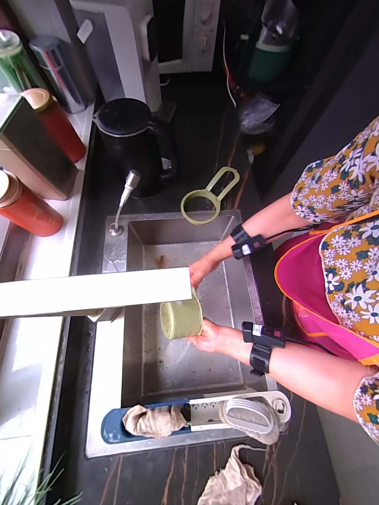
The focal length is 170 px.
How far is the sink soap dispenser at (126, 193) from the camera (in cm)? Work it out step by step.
Opposite edges: (136, 170), (113, 236)
Actual span ~ 18.9 cm
Span in the image = sqrt((136 - 113)**2 + (236 - 170)**2) = 70 px
Depth = focal length * actual span / span in the image = 170 * 18.9 / 70 = 45.9 cm
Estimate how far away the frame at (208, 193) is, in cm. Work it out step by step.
Opposite edges: (184, 218), (239, 176)
Actual span ~ 23.0 cm
Span in the image = sqrt((239 - 184)**2 + (218 - 176)**2) = 69 px
Depth = focal length * actual span / span in the image = 170 * 23.0 / 69 = 56.7 cm
